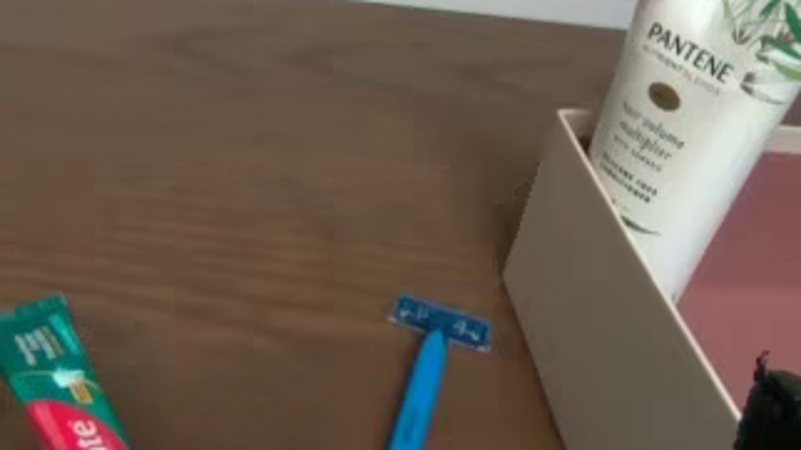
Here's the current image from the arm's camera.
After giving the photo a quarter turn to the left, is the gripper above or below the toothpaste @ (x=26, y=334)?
Above.
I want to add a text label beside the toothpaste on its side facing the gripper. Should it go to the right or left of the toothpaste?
Right.
